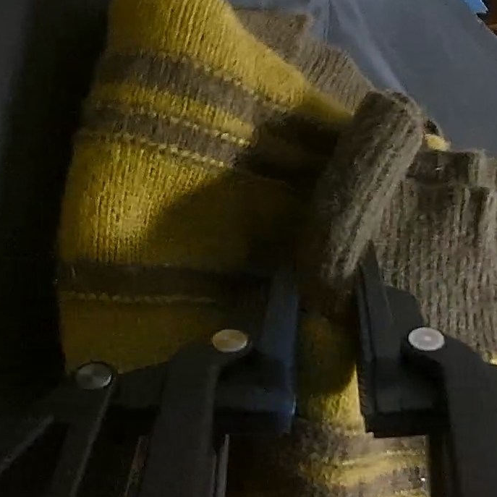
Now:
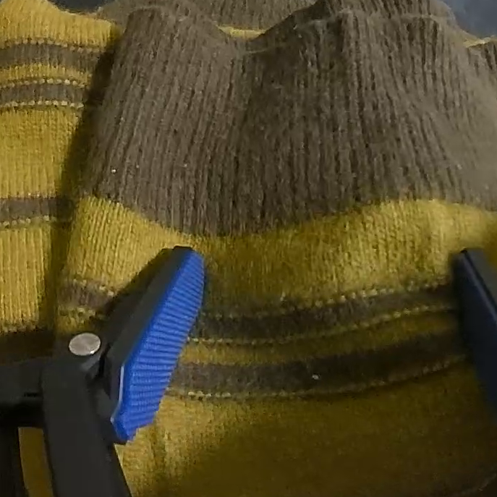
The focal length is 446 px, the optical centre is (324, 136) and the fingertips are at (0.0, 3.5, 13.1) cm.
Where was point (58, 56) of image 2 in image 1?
[241, 104]
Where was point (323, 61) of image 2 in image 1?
[463, 226]
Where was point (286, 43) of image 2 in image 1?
[431, 187]
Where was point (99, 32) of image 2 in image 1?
[291, 87]
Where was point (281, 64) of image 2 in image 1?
[429, 209]
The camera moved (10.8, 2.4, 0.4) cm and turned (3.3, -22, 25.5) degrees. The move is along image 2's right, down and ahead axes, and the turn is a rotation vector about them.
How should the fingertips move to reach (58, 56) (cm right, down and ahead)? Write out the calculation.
In image 1: (241, 104)
Lens distortion: too large to triangulate
Depth by eye ≈ 12.5 cm
Right of the camera ≈ -8.7 cm
Down from the camera ≈ -2.6 cm
Offset = (right, down, depth) - fingertips = (-8.7, -2.6, 12.5) - (0.0, 3.5, 13.1) = (-8.7, -6.1, -0.6) cm
If I closed now, would that point be between the fingertips? no
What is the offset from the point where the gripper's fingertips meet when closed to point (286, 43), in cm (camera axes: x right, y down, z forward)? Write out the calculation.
In image 1: (431, 187)
Lens distortion: small
Without the rotation = (431, 187) rotated by (-3.3, 22, -25.5) degrees = (659, 120)
Parallax in x = 659 - 286 = 373 px
Pixels from centre = 659 - 324 = 335 px
Depth = (focal length * move right - pixels from centre * move ahead) / parallax = (446 * 10.8 - 335 * 0.4) / 373 = (4816.8 - 134) / 373 = 4682.8 / 373 = 12.6 cm
Right of the camera = (x - centre x) * depth / focal length = (286 - 324) * 12.6 / 446 = -1.1 cm
Down from the camera = (y - centre y) * depth / focal length = (43 - 136) * 12.6 / 446 = -2.6 cm
Offset = (right, down, depth) - fingertips = (-1.1, -2.6, 12.6) - (0.0, 3.5, 13.1) = (-1.1, -6.1, -0.5) cm
If I closed now, would that point be between the fingertips? no
